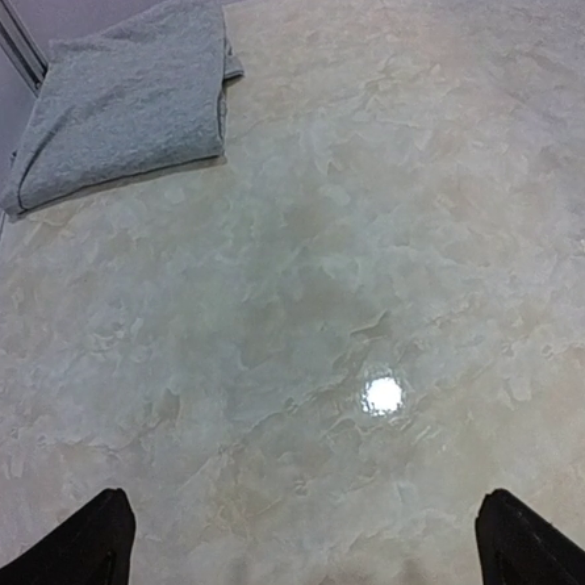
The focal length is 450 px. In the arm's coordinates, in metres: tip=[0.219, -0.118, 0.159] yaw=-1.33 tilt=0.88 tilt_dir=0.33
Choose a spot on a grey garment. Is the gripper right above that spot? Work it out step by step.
Grey garment: pixel (129, 103)
Where the gripper would land: (335, 501)
Offset right in the image ≈ -0.177 m
Offset up in the image ≈ 0.319 m
Image right, in the arm's axes = (cos(yaw), sin(yaw)) = (cos(-1.33), sin(-1.33)) = (0.238, -0.971)
Image up, in the arm's axes = (-sin(yaw), cos(yaw)) = (0.971, 0.238)
Move = offset right × image right + offset up × image up = -0.177 × (0.238, -0.971) + 0.319 × (0.971, 0.238) = (0.268, 0.248) m
New position = tip + move = (0.219, -0.118) + (0.268, 0.248) = (0.487, 0.130) m
Distance to move = √(0.268² + 0.248²) = 0.365 m
Lined up (within 0.02 m)? 0.365 ≥ 0.02, so no
